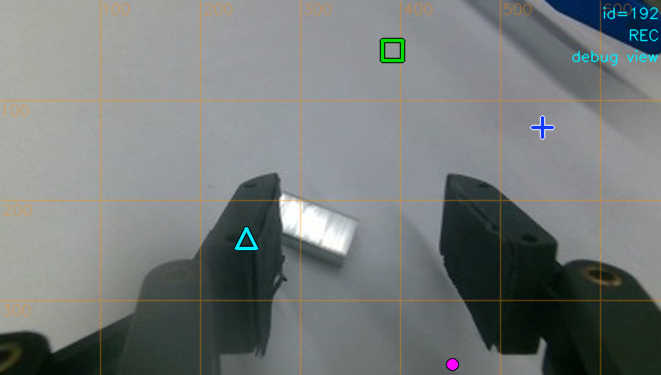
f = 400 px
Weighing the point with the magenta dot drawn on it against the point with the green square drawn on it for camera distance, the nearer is the point with the magenta dot drawn on it.
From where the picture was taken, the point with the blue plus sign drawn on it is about 144 mm away.
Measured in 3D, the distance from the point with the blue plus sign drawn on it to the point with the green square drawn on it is 64 mm.
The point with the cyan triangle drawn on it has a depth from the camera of 70 mm.
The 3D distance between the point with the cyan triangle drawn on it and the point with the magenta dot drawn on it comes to 67 mm.
